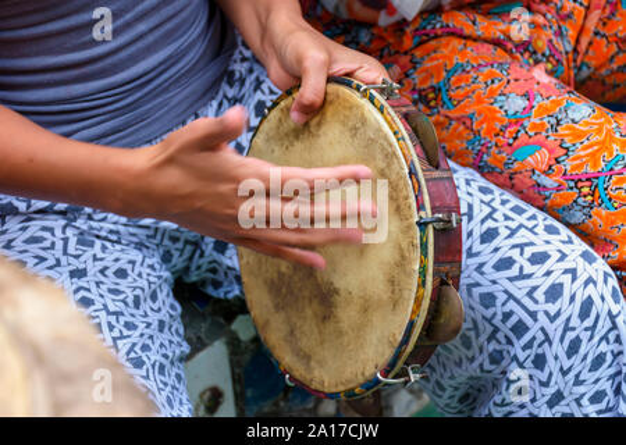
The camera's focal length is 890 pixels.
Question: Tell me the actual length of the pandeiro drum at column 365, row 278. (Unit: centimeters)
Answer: 25 centimeters

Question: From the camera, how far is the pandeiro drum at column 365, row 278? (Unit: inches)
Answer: 28 inches

